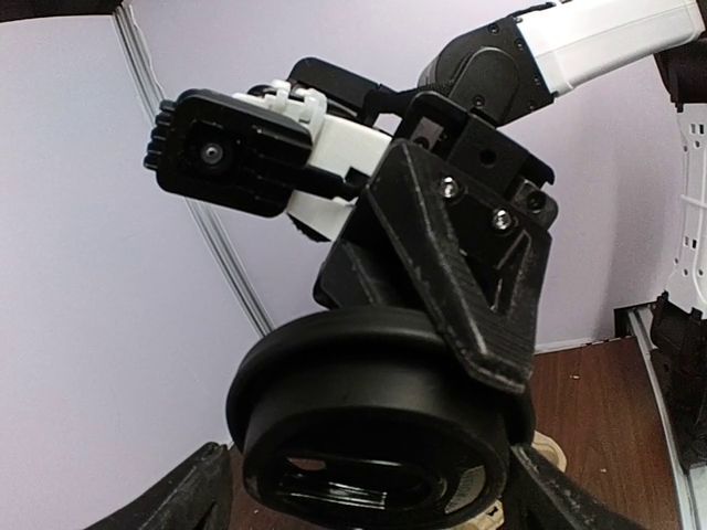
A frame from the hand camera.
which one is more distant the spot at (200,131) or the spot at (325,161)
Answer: spot at (325,161)
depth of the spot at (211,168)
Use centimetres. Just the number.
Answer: 11.3
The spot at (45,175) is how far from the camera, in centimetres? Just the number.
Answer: 45.6
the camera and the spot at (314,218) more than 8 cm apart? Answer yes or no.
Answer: yes
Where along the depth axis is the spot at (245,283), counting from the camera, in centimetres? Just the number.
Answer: 79.2
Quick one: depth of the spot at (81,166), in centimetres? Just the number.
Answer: 51.8
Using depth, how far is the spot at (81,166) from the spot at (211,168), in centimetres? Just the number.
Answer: 63.3
